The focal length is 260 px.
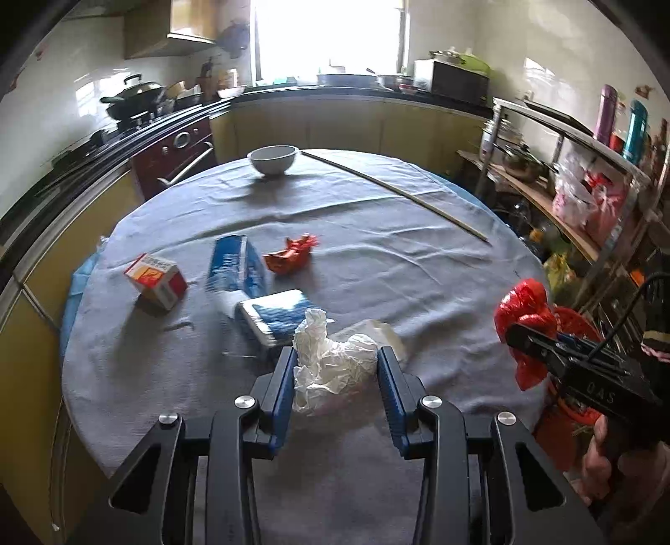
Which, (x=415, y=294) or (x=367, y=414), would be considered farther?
(x=415, y=294)

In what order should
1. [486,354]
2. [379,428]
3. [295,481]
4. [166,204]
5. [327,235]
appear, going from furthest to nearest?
[166,204] > [327,235] > [486,354] > [379,428] > [295,481]

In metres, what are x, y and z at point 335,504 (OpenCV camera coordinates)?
(0.001, 0.173, 0.152)

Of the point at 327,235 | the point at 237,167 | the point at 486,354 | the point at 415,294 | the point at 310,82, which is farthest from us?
the point at 310,82

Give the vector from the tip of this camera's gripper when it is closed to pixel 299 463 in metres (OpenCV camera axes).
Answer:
(-0.029, 0.111, 0.047)

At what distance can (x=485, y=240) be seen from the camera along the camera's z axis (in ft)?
1.300

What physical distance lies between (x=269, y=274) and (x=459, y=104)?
1670 millimetres

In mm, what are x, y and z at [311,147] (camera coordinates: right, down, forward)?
(-135, -814, 1332)

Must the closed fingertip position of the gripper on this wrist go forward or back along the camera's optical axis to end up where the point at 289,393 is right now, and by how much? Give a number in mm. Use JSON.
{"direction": "back", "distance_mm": 38}

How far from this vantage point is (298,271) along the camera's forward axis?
0.332 metres

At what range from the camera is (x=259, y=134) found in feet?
4.092

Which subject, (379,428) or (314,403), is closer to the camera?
(314,403)

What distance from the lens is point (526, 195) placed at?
0.662 m

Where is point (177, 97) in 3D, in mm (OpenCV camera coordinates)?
(-991, -1202, 1056)

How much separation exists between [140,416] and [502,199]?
1.476 metres

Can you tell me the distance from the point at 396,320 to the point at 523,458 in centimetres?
23.6

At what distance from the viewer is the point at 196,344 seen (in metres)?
0.251

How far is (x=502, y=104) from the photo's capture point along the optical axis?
637mm

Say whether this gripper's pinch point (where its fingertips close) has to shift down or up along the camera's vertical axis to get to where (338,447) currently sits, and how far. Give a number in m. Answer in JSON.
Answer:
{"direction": "down", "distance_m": 0.100}

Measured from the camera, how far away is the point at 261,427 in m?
0.069

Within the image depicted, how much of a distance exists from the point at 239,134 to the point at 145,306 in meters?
1.352

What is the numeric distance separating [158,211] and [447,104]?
160.0 cm

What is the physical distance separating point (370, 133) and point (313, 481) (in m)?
1.553

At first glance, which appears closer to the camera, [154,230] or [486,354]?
[486,354]

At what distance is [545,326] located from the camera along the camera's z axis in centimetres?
14.4

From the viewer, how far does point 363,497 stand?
6.15 inches

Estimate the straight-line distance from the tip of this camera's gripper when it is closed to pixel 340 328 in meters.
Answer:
0.143
